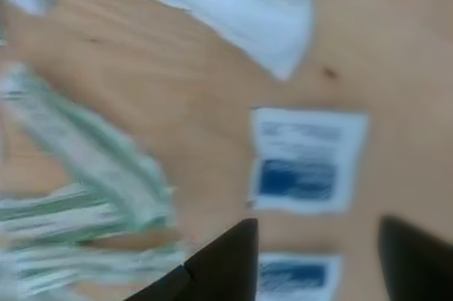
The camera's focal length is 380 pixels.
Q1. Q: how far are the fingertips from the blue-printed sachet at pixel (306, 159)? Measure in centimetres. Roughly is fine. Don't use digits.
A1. Seven centimetres

